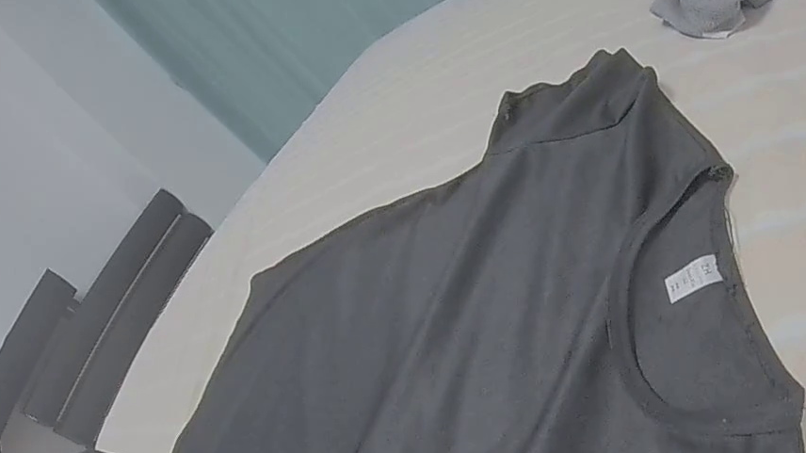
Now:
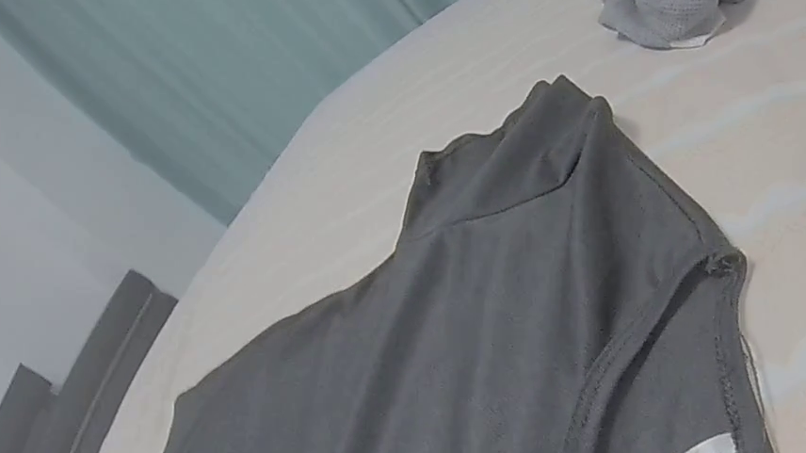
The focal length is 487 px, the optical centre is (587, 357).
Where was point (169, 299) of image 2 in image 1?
[198, 218]
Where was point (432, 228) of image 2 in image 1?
[515, 146]
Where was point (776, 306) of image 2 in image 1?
[747, 197]
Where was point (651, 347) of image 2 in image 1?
[671, 217]
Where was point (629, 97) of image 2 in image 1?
[669, 69]
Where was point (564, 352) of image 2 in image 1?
[616, 219]
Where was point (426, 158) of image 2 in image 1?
[507, 97]
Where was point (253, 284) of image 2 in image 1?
[328, 193]
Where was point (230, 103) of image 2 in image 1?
[277, 39]
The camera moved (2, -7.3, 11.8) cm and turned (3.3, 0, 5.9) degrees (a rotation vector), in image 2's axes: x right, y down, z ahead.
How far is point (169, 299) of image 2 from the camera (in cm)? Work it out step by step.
Same point in image 1: (198, 218)
Lens distortion: too large to triangulate
Depth ≈ 186.7 cm
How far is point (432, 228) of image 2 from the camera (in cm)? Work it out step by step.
Same point in image 1: (515, 146)
Lens distortion: too large to triangulate
Depth ≈ 31.0 cm
